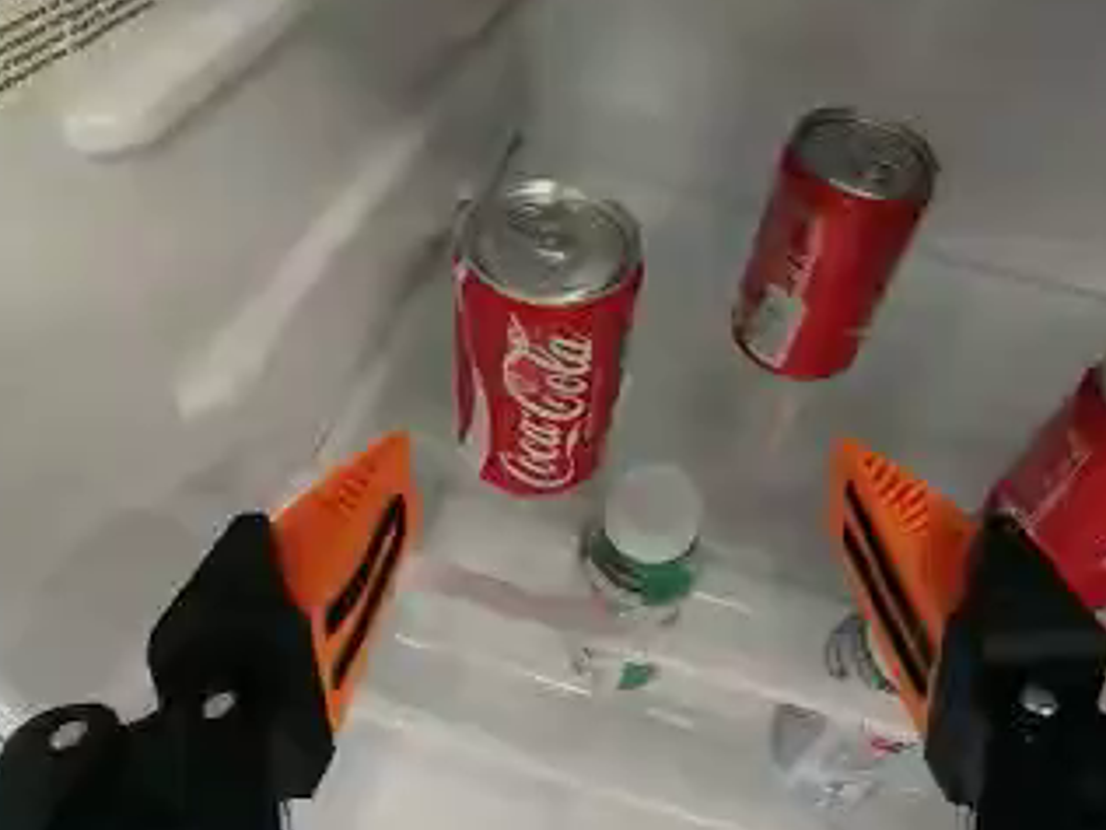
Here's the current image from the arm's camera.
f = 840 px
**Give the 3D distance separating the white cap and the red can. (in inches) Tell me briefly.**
About 4.8 inches, straight-line.

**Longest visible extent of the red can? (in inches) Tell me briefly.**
4.4 inches or so.

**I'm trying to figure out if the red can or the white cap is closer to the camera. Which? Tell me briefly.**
The red can is nearer.

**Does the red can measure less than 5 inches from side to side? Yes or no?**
yes

